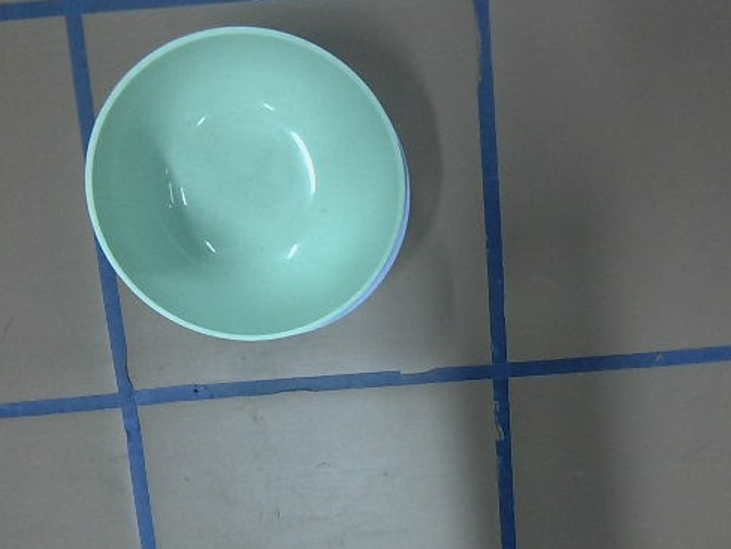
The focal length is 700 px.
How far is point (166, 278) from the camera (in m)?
0.376
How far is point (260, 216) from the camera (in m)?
0.419
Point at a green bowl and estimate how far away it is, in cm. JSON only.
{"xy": [248, 178], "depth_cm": 41.2}
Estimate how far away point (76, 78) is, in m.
0.414
